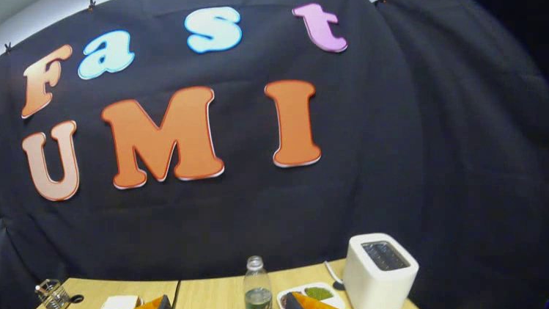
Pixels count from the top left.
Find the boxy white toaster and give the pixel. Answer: 378,273
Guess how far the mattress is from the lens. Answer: I can't see the mattress here.
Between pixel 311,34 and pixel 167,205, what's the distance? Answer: Around 82.0 cm, point to point.
